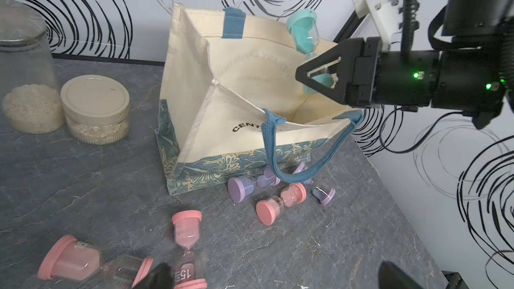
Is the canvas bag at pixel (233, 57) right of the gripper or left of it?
Left.
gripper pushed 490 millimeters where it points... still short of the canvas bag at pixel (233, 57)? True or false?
False.
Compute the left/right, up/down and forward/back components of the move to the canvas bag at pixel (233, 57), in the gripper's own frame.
Left: 67 millimeters, then up: 42 millimeters, then forward: 325 millimeters.
